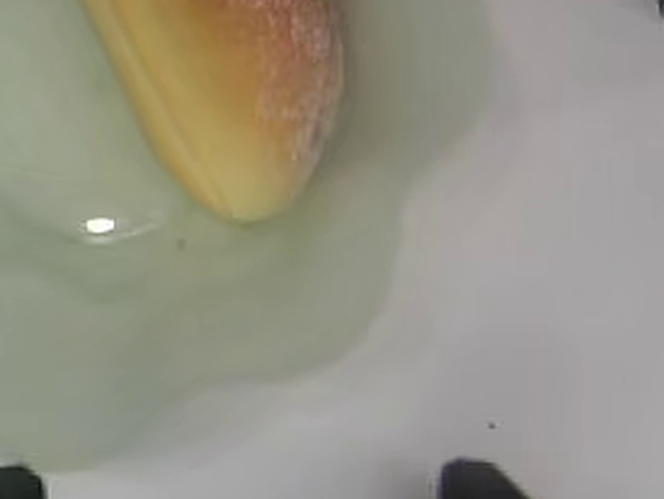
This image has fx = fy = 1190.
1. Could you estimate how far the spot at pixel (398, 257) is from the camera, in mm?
343 millimetres
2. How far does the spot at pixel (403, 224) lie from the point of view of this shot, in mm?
344 millimetres
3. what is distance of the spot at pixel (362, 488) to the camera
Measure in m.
0.33 metres
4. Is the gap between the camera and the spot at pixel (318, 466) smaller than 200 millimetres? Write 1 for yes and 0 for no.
0
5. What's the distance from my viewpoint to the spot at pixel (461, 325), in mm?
340 millimetres
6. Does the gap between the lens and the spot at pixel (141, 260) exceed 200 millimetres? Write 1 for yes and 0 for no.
1
